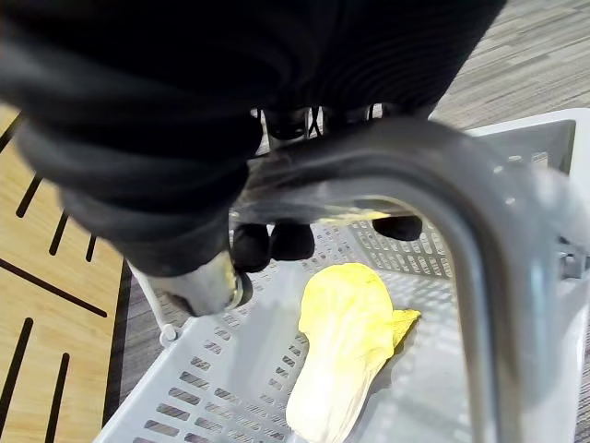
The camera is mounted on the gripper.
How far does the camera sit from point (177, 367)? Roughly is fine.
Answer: 23cm.
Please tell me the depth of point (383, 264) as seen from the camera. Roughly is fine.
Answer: 39cm.
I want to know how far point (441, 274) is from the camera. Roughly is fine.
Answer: 34cm.
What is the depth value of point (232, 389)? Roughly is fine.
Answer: 27cm.
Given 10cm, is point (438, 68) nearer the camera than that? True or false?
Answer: True.
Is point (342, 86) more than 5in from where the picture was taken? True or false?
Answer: False.
